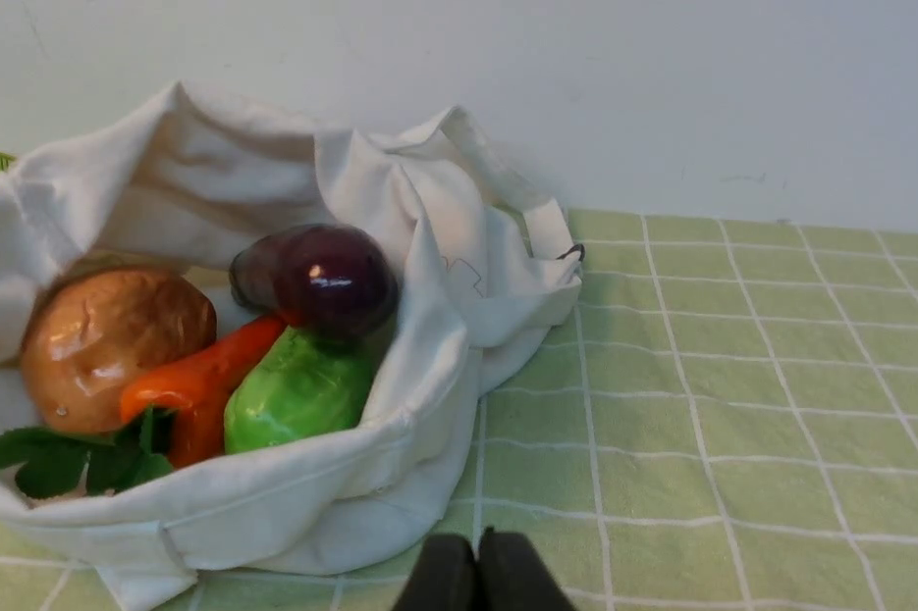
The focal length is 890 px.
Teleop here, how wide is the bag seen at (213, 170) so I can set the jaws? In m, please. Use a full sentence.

The bag seen at (213, 170) measures 0.201 meters across.

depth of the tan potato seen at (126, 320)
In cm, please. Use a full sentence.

Seen from the camera, the tan potato seen at (126, 320) lies at a depth of 33.6 centimeters.

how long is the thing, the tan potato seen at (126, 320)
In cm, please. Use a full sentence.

The estimated length of the tan potato seen at (126, 320) is 7.9 centimeters.

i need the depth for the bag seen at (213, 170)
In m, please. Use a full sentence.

The depth of the bag seen at (213, 170) is 0.357 meters.

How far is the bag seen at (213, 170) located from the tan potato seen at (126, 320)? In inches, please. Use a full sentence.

The Euclidean distance from the bag seen at (213, 170) to the tan potato seen at (126, 320) measures 2.8 inches.

